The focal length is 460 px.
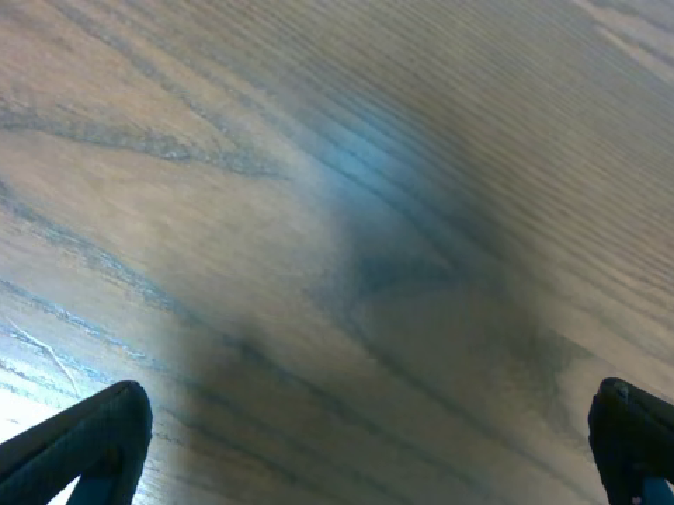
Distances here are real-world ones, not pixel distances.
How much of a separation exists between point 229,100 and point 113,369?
10.6cm

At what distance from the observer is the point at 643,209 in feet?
0.754

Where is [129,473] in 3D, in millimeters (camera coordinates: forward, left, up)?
(93, 41, -44)

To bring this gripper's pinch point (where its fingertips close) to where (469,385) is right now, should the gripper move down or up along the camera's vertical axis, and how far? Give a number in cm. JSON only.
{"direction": "down", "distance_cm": 1.9}

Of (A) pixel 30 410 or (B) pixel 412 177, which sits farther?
(B) pixel 412 177

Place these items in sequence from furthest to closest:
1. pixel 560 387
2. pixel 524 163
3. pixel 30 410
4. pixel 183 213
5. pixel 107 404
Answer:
pixel 524 163
pixel 560 387
pixel 183 213
pixel 30 410
pixel 107 404

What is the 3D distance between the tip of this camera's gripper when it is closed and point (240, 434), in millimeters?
76

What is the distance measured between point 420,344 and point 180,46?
14.9cm

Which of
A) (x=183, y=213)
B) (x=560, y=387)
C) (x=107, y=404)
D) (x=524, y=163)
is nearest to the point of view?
(x=107, y=404)

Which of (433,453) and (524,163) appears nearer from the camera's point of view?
(433,453)

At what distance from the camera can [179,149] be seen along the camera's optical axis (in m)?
0.171

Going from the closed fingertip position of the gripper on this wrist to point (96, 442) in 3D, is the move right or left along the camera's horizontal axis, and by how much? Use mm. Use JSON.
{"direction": "left", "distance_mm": 48}

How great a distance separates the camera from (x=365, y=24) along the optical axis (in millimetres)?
206

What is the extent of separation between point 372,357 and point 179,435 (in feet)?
0.234

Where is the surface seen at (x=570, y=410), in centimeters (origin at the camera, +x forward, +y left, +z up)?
(19.1, -10.2, -6.9)

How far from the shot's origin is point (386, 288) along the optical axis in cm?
18.1

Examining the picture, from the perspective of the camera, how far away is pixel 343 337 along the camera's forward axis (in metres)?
0.172

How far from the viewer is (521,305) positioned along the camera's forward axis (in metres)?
0.196

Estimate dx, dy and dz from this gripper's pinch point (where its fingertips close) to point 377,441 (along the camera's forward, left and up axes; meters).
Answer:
(0.072, -0.009, -0.035)

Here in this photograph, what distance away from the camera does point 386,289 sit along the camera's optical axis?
18.1 cm

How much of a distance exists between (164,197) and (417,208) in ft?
0.325

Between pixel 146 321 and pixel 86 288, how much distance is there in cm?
2.2

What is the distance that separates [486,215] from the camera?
0.201 metres

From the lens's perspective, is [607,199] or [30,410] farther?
[607,199]

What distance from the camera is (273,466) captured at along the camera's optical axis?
15.6 centimetres

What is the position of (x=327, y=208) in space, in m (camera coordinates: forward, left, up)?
(0.182, 0.003, 0.018)

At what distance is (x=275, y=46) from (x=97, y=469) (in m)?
0.164
